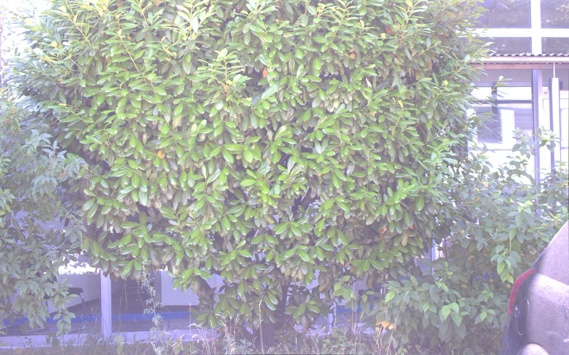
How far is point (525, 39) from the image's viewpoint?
445 inches

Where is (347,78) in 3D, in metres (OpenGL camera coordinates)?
(0.44, 0.64, -6.88)

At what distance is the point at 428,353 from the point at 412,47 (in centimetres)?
235

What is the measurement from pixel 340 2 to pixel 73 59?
188cm

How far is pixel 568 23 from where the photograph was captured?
13.0m

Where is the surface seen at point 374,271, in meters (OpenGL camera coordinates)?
(0.65, -0.68, -7.18)

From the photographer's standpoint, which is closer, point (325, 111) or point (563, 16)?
point (325, 111)

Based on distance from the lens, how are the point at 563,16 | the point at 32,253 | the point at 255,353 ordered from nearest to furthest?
the point at 255,353, the point at 32,253, the point at 563,16

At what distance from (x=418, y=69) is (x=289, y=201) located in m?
1.31

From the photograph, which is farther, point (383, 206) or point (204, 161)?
point (383, 206)

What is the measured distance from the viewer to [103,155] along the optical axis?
664 centimetres

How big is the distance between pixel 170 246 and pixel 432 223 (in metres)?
1.82

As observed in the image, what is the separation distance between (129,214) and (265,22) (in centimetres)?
155

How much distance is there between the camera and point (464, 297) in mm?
7635

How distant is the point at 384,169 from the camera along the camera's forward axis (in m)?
6.91

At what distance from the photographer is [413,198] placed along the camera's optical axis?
22.3 feet

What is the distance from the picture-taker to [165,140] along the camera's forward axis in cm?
665

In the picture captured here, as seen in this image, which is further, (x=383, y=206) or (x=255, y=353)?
(x=383, y=206)

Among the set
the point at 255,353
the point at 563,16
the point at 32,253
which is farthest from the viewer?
the point at 563,16

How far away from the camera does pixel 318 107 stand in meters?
6.77

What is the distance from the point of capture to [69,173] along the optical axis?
20.7 feet

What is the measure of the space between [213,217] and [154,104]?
83 centimetres

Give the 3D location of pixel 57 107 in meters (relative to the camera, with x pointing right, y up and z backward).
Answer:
(-1.65, 0.49, -7.41)
